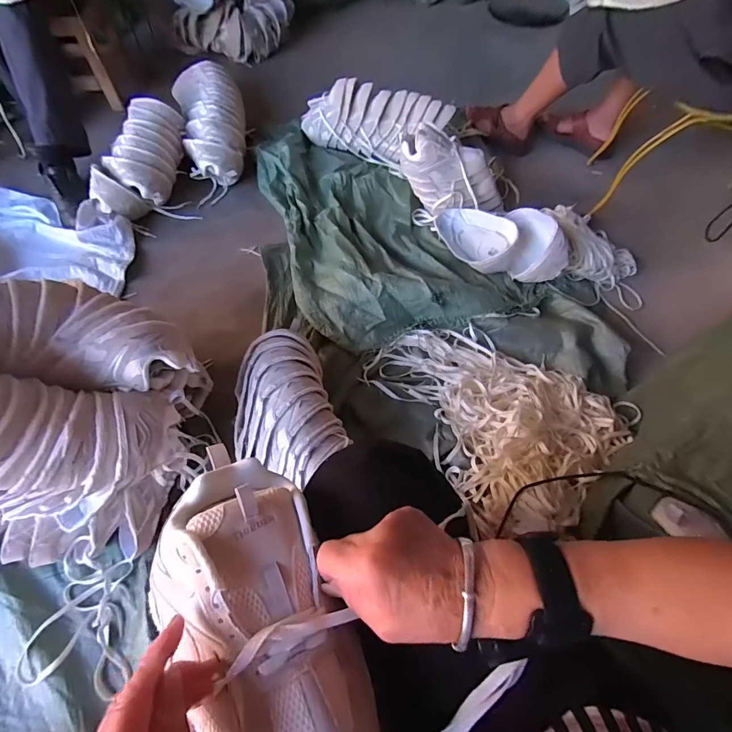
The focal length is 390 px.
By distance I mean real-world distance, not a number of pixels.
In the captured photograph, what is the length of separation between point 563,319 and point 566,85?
71.4cm

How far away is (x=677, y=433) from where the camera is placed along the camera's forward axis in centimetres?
57.6

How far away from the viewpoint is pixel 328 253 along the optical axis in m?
1.001

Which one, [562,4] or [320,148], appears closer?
[320,148]

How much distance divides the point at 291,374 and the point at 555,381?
0.569m

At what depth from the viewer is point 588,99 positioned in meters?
1.300

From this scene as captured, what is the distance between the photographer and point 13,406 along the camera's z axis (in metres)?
0.501

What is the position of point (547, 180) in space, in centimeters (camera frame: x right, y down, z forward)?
(72.2, -73.8, 155.3)

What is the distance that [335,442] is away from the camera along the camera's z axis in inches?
25.97

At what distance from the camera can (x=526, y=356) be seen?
3.092 feet

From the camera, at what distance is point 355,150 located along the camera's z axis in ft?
4.150

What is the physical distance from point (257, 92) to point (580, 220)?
1.265 meters

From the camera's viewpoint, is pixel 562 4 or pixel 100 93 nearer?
pixel 100 93

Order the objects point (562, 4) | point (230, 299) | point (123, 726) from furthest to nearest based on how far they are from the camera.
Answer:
point (562, 4)
point (230, 299)
point (123, 726)

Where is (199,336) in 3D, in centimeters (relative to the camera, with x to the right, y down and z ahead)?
(-39.2, -6.9, 92.1)

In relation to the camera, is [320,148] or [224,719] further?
[320,148]

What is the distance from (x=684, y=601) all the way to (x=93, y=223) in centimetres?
132.1

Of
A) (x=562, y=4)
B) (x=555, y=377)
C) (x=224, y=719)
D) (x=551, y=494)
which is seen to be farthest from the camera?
(x=562, y=4)

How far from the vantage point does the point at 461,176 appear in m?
1.051

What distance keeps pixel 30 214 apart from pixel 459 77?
4.838ft

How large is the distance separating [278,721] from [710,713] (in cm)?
55.1

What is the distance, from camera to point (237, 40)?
1581mm

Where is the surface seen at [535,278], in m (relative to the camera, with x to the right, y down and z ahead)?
(0.434, -0.223, 1.002)
